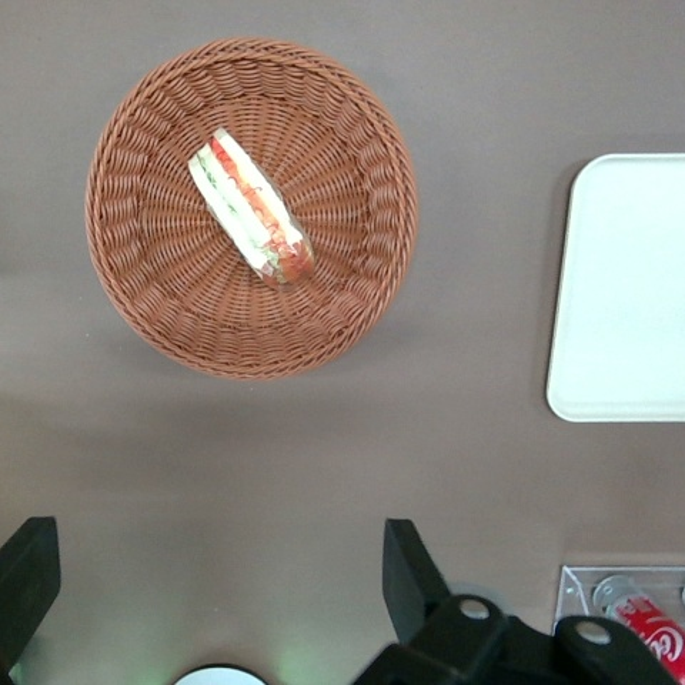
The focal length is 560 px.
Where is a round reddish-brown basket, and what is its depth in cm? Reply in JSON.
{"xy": [150, 300], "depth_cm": 53.7}
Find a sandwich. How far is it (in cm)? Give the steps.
Pixel: (251, 210)
Opposite edges: (223, 229), (276, 191)
Span in pixels = √((276 - 223)² + (229 - 191)²) = 65 px
Physical span ≈ 5.3 cm
Distance from the camera = focal length · physical span / span in pixels = 560 · 5.3 / 65 = 45.7 cm
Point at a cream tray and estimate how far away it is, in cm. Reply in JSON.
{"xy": [648, 286], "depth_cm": 55.3}
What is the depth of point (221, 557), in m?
0.640
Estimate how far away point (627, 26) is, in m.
0.498
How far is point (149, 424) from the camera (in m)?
0.601
